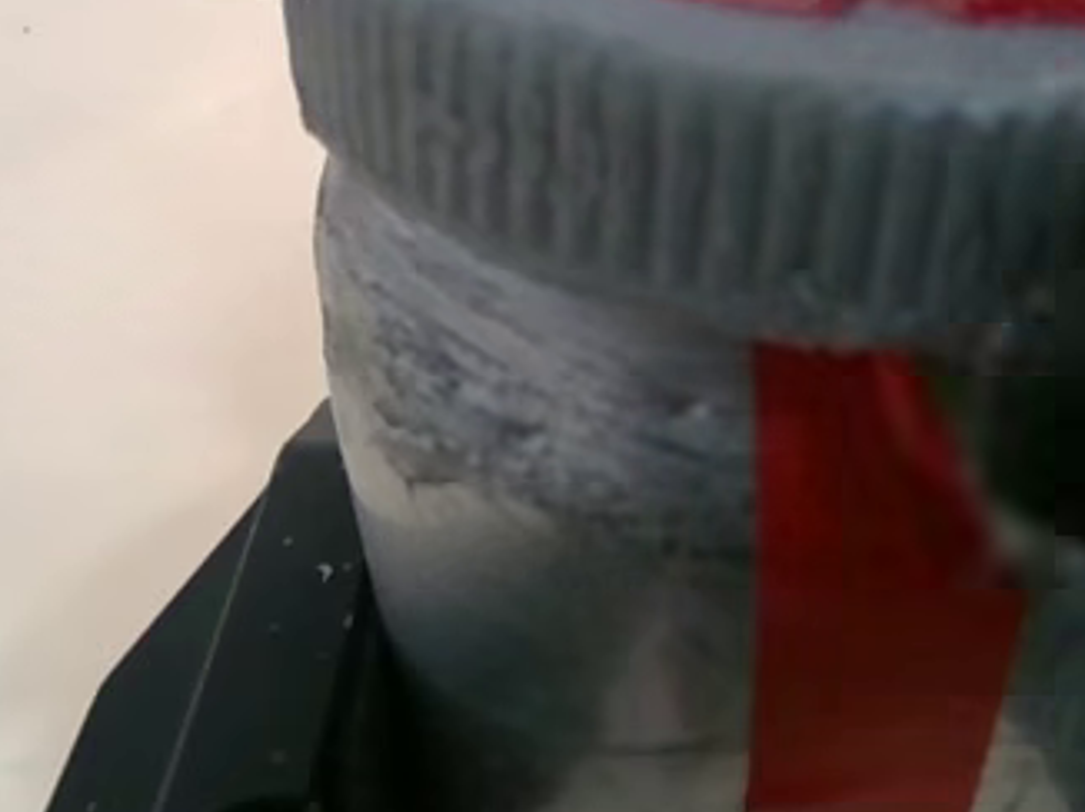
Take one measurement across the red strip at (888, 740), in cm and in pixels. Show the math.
True span ≈ 1.0 cm
Edges: (753, 733), (986, 746)
Span in the image = √((986 − 753)² + (746 − 733)²) = 233 px
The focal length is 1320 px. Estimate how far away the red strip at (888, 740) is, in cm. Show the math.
Depth = focal length × true span / span in the image = 1320 × 1.0 / 233 = 5.7 cm
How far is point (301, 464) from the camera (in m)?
0.074
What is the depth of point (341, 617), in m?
0.065
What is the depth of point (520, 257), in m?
0.052
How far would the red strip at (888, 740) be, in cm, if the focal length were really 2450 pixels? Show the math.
Depth = focal length × true span / span in the image = 2450 × 1.0 / 233 = 10.5 cm
